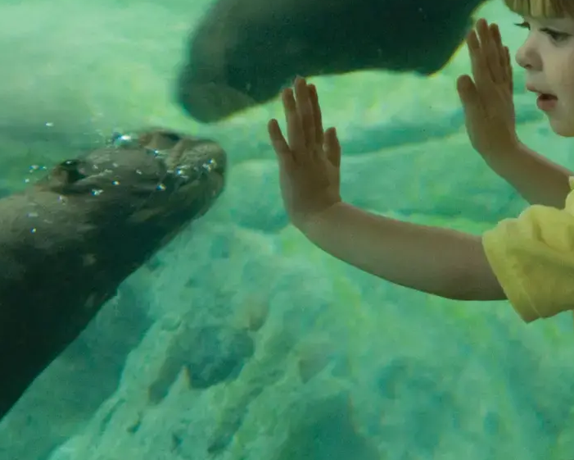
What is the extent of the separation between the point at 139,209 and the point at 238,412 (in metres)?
0.43

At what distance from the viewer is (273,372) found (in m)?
1.92

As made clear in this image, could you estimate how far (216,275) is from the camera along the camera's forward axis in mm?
1921

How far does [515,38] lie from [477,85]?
1.16 m

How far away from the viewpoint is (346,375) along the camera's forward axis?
2.01 metres

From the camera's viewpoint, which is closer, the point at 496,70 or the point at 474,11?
the point at 496,70

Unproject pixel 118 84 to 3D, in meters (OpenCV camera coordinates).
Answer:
(-0.31, -0.27, 1.83)

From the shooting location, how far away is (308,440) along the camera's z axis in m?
1.95

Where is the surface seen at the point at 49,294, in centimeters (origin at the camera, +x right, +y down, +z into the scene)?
(-42, 11, 172)

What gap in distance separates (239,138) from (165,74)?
0.61 ft

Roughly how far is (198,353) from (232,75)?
530 millimetres

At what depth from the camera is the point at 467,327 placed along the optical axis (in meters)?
2.18

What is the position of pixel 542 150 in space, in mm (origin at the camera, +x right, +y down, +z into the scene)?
(665, -207, 2514)

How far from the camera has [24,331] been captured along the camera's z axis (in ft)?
5.58

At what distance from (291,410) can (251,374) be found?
0.41 ft

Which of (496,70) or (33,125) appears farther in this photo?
(33,125)

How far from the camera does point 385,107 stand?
2.10 m

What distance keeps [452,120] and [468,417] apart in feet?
2.17

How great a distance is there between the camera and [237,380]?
188cm

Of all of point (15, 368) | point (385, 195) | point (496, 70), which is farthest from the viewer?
point (385, 195)

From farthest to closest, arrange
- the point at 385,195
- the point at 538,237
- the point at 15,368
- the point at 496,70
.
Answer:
the point at 385,195
the point at 15,368
the point at 496,70
the point at 538,237

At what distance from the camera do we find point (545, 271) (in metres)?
0.88

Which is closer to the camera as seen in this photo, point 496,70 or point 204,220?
point 496,70
